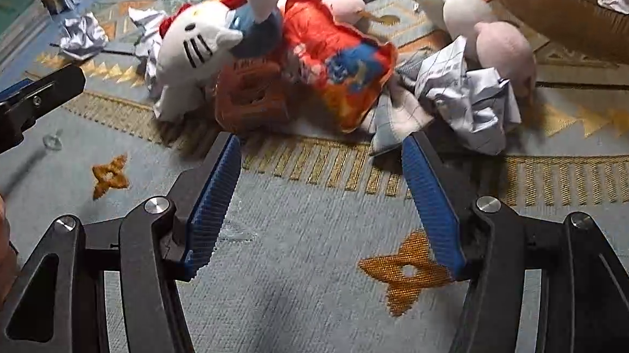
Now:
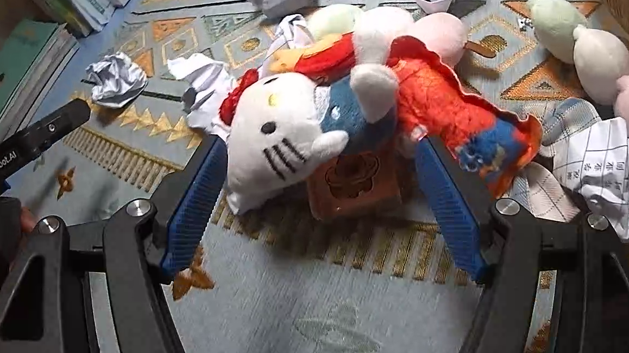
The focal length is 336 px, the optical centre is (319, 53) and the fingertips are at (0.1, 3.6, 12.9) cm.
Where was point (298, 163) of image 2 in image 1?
[206, 54]
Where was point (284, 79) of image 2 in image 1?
[208, 4]
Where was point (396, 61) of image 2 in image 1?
[292, 4]
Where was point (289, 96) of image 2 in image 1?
[209, 12]
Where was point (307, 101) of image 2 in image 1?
[220, 17]
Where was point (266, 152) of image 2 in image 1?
[184, 43]
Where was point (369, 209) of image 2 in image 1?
[260, 119]
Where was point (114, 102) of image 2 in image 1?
[77, 54]
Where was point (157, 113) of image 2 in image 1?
[111, 64]
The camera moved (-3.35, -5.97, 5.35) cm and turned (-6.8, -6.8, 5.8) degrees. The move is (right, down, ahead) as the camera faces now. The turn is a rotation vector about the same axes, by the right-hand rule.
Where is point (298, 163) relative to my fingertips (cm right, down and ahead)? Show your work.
Same point in image 1: (206, 54)
Lens distortion: small
With the camera's turn undone = (206, 54) rotated by (6.8, 6.8, -5.8) degrees = (247, 24)
Shift in y = 24 - 163 = -139 px
Pixels from centre = 24 - 53 = -29 px
Depth = (focal length · move down - pixels from centre · move ahead) / shift = (336 · (-5.97) - (-29) · 5.35) / (-139) = (-2005.92 - (-155.15)) / (-139) = -1850.77 / (-139) = 13.3 cm
Right of the camera ≈ -0.9 cm
Down from the camera ≈ 4.6 cm
Offset = (right, down, depth) - fingertips = (-0.9, 4.6, 13.3) - (0.1, 3.6, 12.9) = (-1.0, 1.0, 0.4) cm
Between the fingers? maybe
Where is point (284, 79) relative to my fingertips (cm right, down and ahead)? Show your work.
Same point in image 1: (208, 4)
Lens distortion: small
With the camera's turn undone = (208, 4) rotated by (6.8, 6.8, -5.8) degrees = (242, -26)
Shift in y = -26 - 79 = -105 px
Pixels from centre = -26 - 53 = -79 px
Depth = (focal length · move down - pixels from centre · move ahead) / shift = (336 · (-5.97) - (-79) · 5.35) / (-105) = (-2005.92 - (-422.65)) / (-105) = -1583.27 / (-105) = 15.1 cm
Right of the camera = (x - centre x) · depth / focal length = (284 - 319) · 15.1 / 336 = -1.6 cm
Down from the camera = (y - centre y) · depth / focal length = (79 - 53) · 15.1 / 336 = 1.2 cm
Offset = (right, down, depth) - fingertips = (-1.6, 1.2, 15.1) - (0.1, 3.6, 12.9) = (-1.7, -2.4, 2.2) cm
Between the fingers? no
